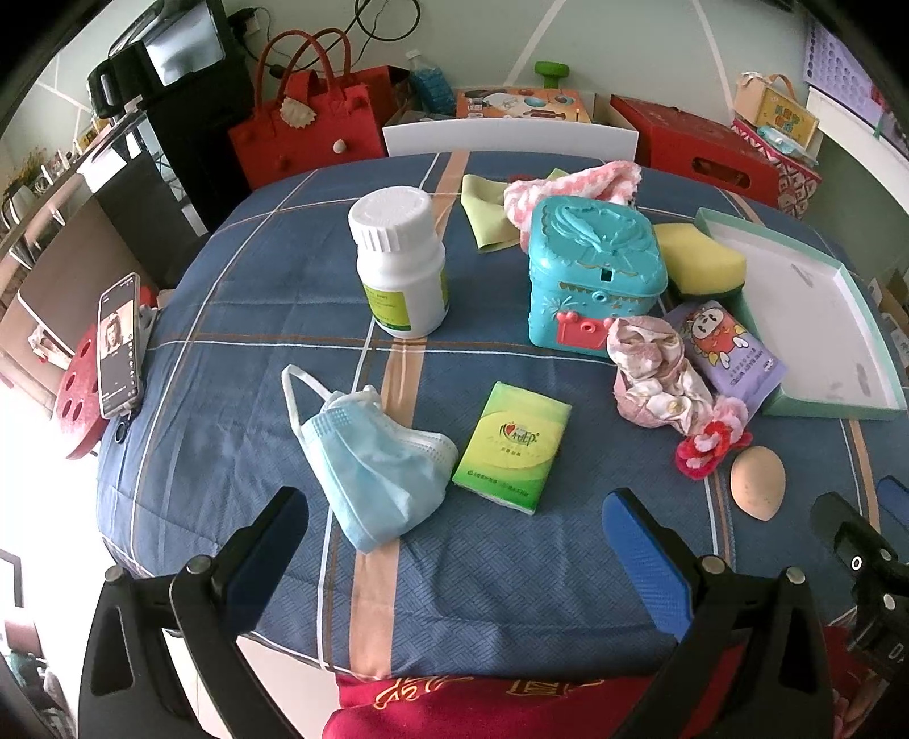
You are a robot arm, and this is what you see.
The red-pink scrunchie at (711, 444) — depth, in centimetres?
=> around 15.4 cm
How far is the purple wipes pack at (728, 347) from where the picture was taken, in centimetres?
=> around 18.8 cm
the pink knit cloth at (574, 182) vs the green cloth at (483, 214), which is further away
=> the green cloth
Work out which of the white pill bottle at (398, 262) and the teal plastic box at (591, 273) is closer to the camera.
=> the teal plastic box
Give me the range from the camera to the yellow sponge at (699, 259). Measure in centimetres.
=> around 20.2 cm
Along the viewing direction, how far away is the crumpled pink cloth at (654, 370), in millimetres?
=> around 184 mm
